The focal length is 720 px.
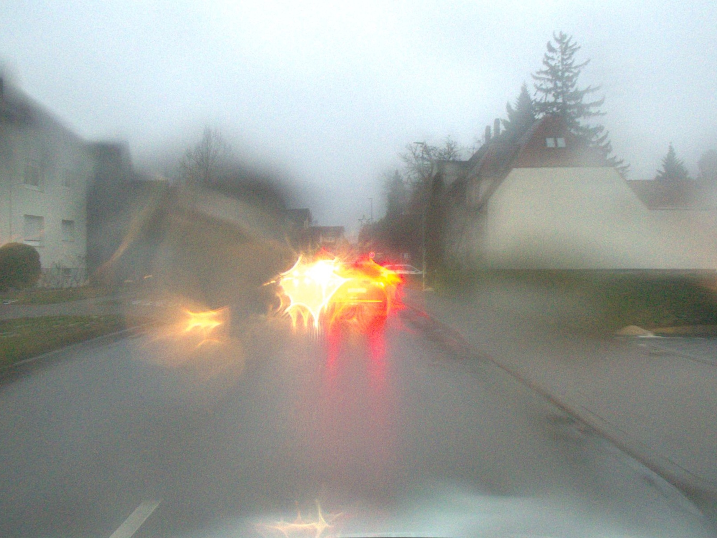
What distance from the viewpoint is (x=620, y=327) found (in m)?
14.5

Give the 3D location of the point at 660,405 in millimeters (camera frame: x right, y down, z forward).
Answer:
(3256, 1408, 7661)

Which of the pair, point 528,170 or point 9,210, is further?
point 528,170

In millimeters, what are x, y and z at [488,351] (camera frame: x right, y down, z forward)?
(2386, 1451, 13205)

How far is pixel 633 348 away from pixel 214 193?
41.2 metres

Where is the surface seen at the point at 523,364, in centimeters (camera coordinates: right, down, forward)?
(259, 142, 1123)

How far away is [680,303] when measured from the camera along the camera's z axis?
1449cm

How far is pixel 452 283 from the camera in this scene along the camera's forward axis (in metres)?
32.6

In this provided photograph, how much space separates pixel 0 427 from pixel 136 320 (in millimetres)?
11792

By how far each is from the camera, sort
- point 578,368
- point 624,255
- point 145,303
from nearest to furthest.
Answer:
point 578,368
point 145,303
point 624,255

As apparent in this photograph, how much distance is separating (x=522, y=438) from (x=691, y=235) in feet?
129

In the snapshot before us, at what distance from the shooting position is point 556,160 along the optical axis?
4212cm

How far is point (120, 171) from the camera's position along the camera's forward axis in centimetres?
5198

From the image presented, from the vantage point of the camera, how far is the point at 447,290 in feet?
112

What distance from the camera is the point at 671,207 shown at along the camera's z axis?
41505mm

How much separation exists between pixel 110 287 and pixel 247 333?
91.5 feet

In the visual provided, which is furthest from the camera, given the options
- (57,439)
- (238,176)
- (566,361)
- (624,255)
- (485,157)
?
(238,176)

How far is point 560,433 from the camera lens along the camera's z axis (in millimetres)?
7041

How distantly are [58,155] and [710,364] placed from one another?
1492 inches

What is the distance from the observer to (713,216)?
41.2m

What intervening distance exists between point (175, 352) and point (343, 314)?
716cm

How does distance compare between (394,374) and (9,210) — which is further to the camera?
(9,210)

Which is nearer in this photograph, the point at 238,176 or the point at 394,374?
the point at 394,374
